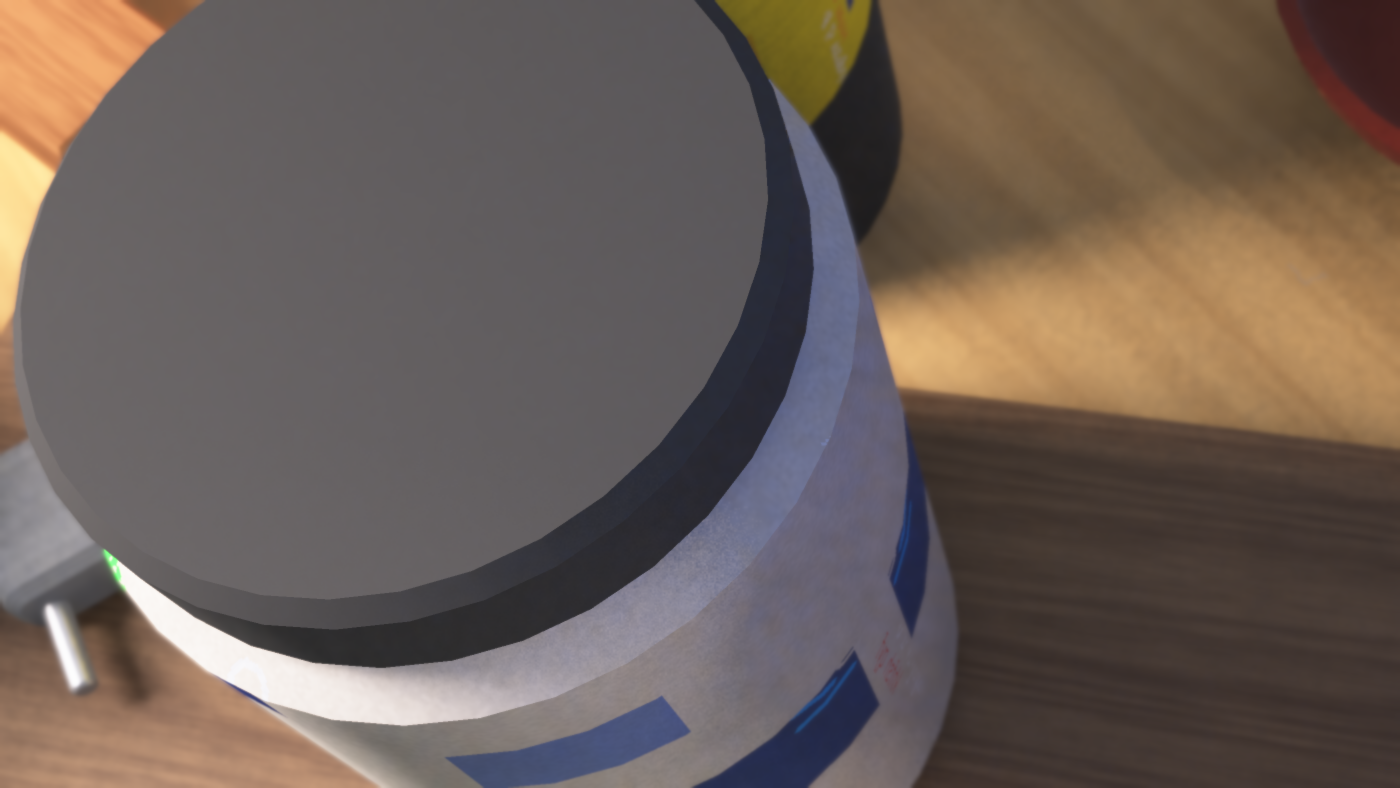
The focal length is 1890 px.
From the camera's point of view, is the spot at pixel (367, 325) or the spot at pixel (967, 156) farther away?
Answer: The spot at pixel (967, 156)
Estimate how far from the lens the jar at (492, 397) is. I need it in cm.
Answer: About 16cm
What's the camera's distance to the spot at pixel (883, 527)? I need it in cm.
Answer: About 21cm
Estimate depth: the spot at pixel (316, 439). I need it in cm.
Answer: About 17cm
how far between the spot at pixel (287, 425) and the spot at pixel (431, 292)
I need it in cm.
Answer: About 2cm
